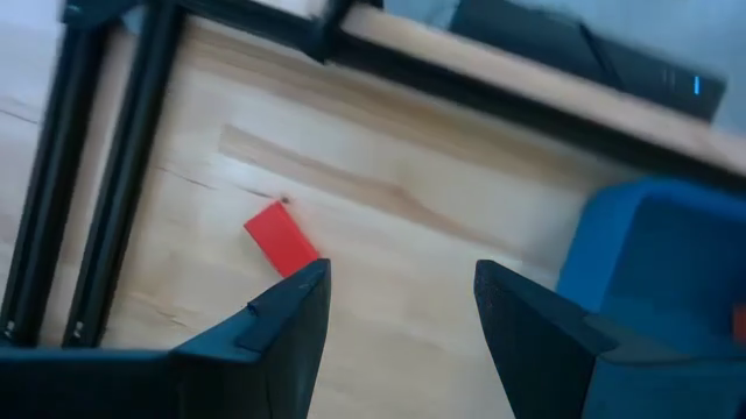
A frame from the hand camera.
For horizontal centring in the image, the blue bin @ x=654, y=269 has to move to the left.
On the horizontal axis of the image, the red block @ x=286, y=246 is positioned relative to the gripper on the left.
